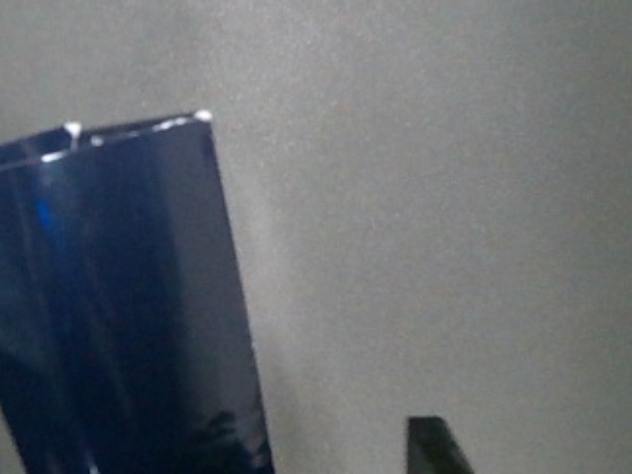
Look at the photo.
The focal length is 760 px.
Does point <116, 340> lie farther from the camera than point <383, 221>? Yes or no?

No

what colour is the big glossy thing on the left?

dark blue

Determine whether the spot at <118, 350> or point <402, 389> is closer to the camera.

The spot at <118, 350>

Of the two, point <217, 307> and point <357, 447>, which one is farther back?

Point <357, 447>

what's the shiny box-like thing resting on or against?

a plain grey surface

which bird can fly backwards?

a hummingbird

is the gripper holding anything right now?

no, it doesn't look like anything is being held.

